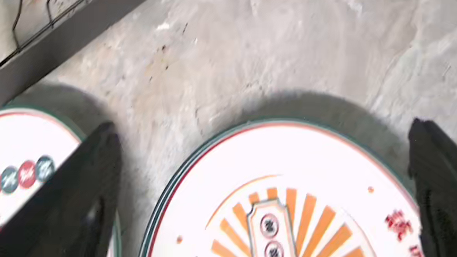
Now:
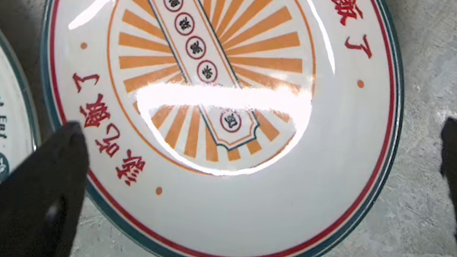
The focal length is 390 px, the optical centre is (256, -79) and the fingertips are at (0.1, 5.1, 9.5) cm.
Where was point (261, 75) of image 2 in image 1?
out of view
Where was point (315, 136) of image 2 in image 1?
out of view
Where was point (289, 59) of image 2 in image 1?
out of view
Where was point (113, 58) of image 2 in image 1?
out of view
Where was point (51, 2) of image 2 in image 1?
[165, 198]
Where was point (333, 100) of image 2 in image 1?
out of view
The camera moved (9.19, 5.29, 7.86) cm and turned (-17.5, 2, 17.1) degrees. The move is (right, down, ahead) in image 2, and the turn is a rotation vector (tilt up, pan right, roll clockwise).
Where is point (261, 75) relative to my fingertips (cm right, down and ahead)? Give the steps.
Same point in image 1: out of view, so can't triangulate
Estimated depth ≈ 21.8 cm
Right of the camera ≈ 0.3 cm
Down from the camera ≈ 8.0 cm
Offset = (right, down, depth) - fingertips = (0.3, 8.0, 21.8) - (0.1, 5.1, 9.5) = (0.2, 2.9, 12.3) cm
Between the fingers? no
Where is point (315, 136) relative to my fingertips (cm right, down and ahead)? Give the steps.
Same point in image 1: out of view, so can't triangulate
Estimated depth ≈ 20.6 cm
Right of the camera ≈ 3.1 cm
Down from the camera ≈ 10.6 cm
Offset = (right, down, depth) - fingertips = (3.1, 10.6, 20.6) - (0.1, 5.1, 9.5) = (3.0, 5.5, 11.1) cm
Between the fingers? no
